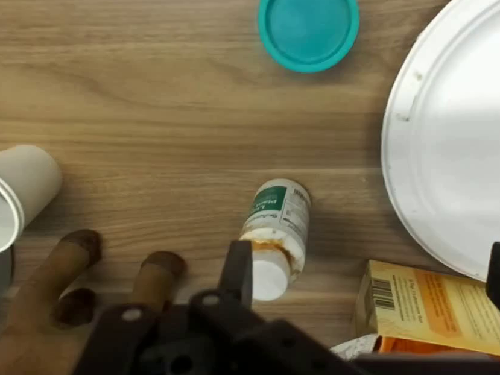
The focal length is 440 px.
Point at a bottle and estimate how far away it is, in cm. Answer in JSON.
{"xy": [274, 230], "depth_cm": 24.5}
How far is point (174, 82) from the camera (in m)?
0.294
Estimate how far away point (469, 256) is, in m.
0.307
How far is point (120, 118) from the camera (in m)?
0.308
